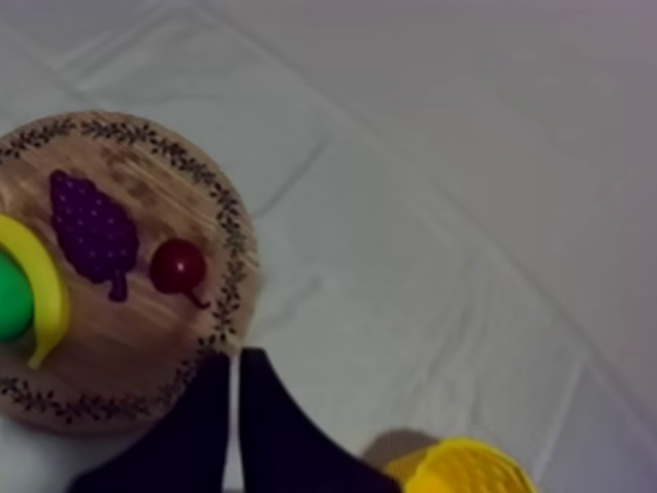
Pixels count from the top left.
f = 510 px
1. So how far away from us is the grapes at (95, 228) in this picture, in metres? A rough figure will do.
0.41 metres
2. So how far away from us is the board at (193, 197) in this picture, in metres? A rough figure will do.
0.48 metres
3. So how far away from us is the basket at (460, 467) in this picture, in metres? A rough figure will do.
0.41 metres
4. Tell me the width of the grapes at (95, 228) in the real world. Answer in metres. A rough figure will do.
0.07 metres
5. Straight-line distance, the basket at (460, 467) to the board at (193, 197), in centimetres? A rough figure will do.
36 centimetres
